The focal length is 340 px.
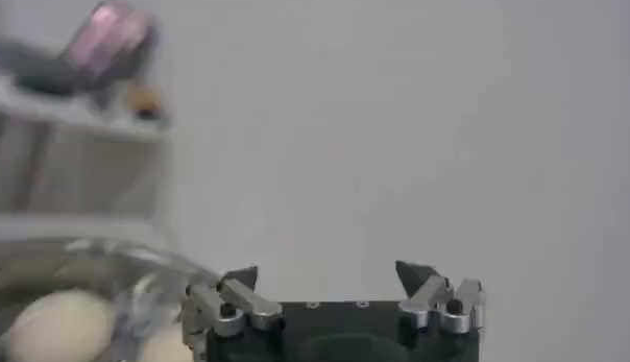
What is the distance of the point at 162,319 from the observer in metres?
0.340

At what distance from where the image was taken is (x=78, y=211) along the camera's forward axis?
1128mm

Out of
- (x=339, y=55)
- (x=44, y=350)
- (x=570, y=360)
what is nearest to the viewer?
(x=44, y=350)

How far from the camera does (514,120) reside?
16.74 inches

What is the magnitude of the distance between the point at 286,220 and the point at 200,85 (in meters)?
0.423

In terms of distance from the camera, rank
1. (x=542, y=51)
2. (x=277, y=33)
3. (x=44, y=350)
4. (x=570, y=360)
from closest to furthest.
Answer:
(x=44, y=350) < (x=570, y=360) < (x=542, y=51) < (x=277, y=33)

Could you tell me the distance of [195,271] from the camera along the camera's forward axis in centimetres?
37.7

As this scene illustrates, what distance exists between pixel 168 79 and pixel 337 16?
0.523 meters

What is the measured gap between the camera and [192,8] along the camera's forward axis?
0.875 metres

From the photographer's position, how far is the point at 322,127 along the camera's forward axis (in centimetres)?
59.7

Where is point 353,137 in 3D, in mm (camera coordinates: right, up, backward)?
(62, 71, -559)

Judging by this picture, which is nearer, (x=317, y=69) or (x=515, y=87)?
(x=515, y=87)

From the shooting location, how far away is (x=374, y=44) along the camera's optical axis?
1.804 feet

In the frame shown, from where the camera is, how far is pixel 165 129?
864 millimetres

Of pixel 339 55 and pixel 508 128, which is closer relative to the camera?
pixel 508 128

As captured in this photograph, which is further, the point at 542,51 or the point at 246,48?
the point at 246,48

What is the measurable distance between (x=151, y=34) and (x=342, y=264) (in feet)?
2.824

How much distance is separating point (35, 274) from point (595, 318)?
1.868 feet

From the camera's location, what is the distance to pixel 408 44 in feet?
1.696

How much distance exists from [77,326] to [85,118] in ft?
1.894

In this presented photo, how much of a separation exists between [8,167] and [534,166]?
1.480 metres

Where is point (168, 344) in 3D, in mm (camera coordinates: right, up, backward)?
(-137, -153, -311)

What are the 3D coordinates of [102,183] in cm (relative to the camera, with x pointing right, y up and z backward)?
(-66.3, -0.7, -105.0)
